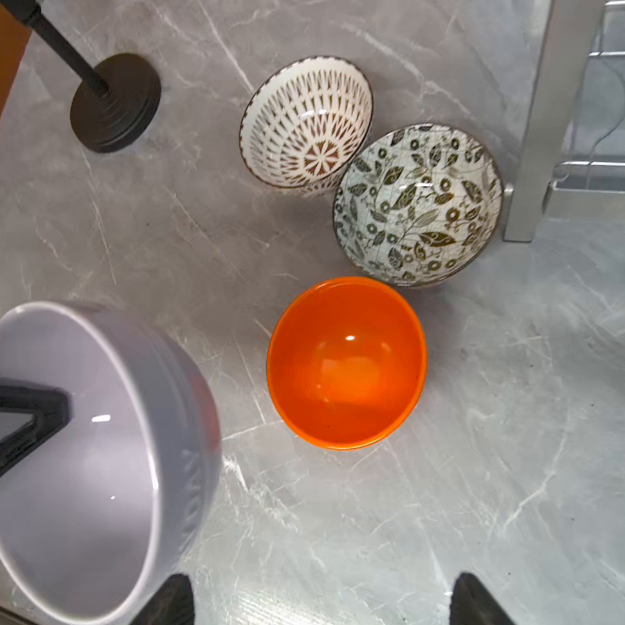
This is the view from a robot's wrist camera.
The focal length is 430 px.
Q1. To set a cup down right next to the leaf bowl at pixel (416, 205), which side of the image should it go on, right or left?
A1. right

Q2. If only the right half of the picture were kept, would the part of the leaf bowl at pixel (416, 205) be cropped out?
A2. no

